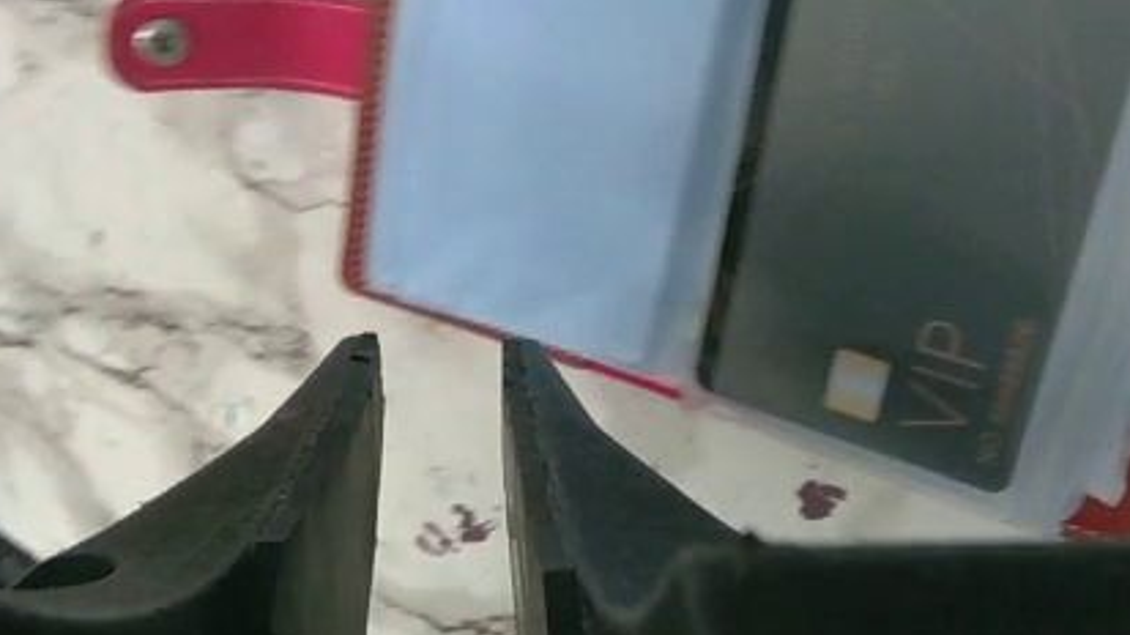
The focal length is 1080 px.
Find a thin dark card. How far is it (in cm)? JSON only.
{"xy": [950, 61], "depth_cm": 16.4}
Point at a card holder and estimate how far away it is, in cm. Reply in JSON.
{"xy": [627, 15], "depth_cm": 18.8}
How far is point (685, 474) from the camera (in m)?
0.215
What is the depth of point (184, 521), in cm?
8.6
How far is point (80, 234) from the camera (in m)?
0.278
